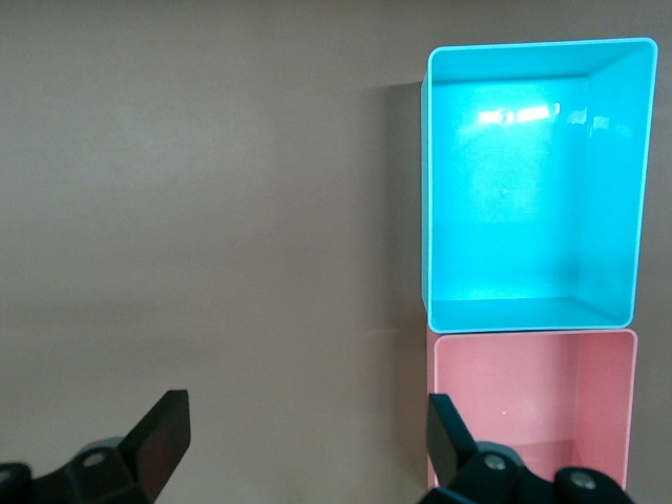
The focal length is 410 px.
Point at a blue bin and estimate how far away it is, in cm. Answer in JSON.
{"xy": [536, 128], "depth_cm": 53.7}
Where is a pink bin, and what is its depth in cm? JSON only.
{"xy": [547, 394], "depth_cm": 59.6}
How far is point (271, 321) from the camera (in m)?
0.588
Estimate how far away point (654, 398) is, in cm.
59.0
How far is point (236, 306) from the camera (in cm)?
58.5
